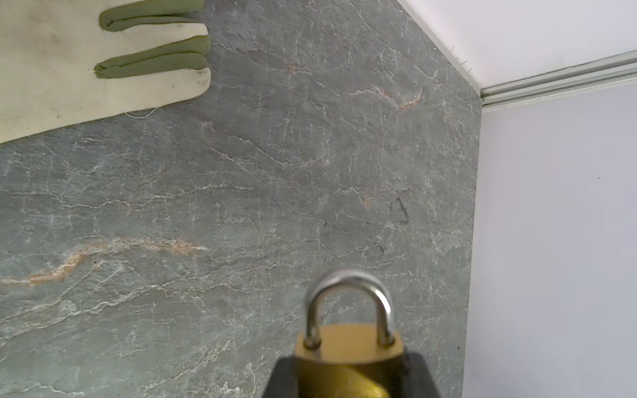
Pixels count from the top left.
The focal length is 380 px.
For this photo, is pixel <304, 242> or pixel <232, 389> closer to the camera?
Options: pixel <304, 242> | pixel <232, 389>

pixel <232, 389>

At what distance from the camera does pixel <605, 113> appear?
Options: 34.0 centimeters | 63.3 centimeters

63.3 centimeters

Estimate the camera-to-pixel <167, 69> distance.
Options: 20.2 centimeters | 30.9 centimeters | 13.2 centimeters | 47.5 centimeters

30.9 centimeters

